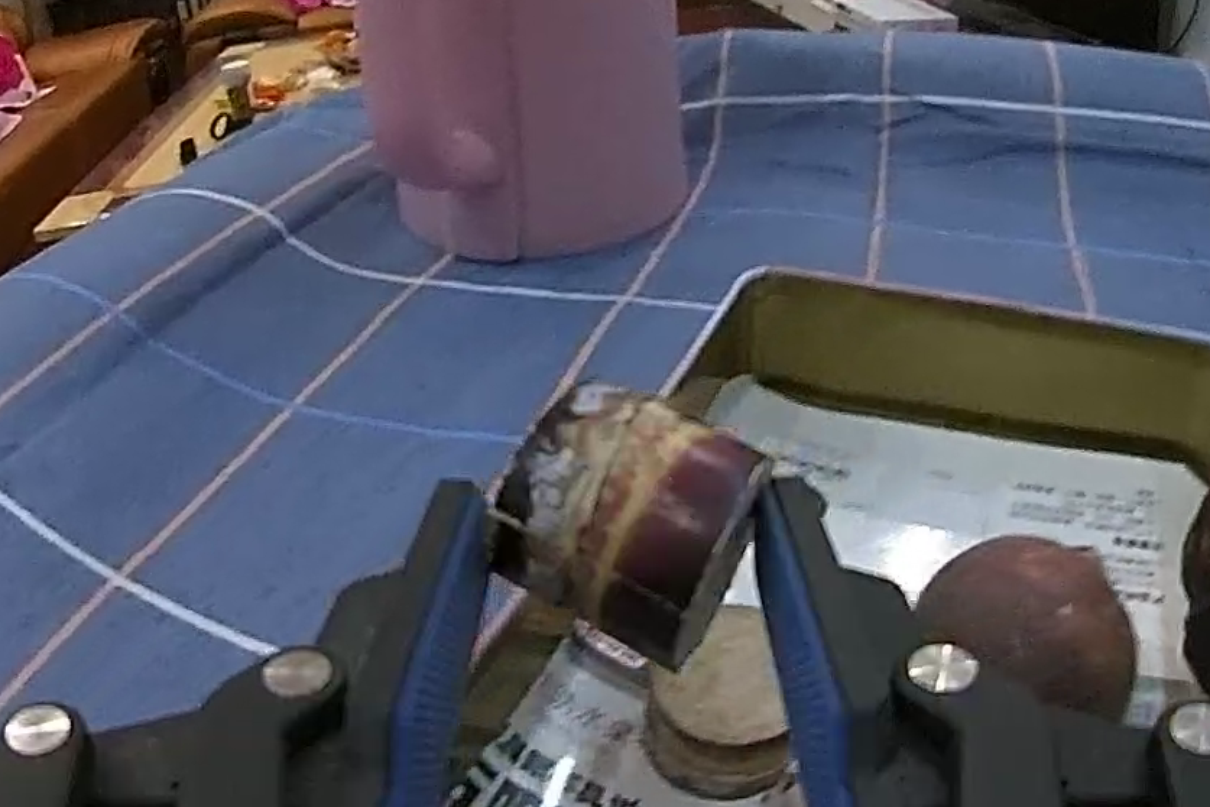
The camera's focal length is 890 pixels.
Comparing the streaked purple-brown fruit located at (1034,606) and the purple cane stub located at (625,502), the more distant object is the streaked purple-brown fruit.
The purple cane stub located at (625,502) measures 3 centimeters across.
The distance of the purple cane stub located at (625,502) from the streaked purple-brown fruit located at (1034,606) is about 8 centimeters.
